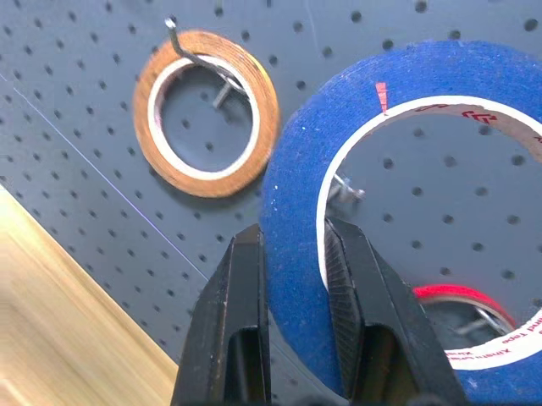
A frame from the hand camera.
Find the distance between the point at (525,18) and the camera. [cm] It's about 15.5 centimetres away.
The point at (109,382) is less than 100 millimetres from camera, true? no
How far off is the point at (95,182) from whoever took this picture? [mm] Roughly 259 millimetres from the viewpoint.
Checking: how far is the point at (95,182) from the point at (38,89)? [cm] It comes to 8.3 centimetres.
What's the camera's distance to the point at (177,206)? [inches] Maybe 9.4 inches.
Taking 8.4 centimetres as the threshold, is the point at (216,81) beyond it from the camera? yes
